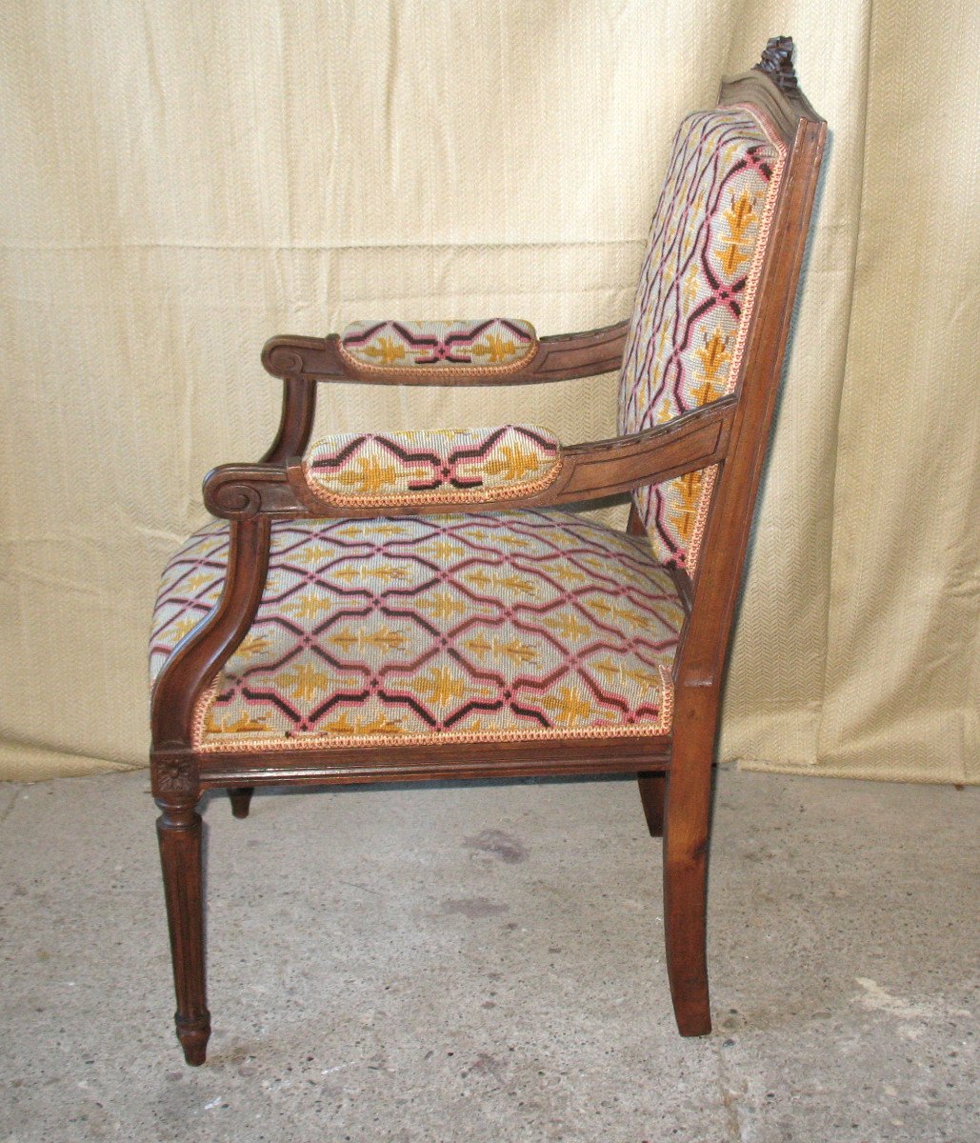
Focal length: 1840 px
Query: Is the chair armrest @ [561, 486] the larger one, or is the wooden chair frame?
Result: The wooden chair frame
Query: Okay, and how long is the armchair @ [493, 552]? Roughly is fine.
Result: 1.0 m
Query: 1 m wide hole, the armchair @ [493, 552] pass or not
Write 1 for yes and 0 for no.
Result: 1
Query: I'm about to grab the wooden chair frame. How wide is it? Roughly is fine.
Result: 0.6 m
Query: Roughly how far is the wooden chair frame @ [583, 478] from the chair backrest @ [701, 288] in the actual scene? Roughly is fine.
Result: 0.2 m
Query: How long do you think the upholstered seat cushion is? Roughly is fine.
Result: 0.5 m
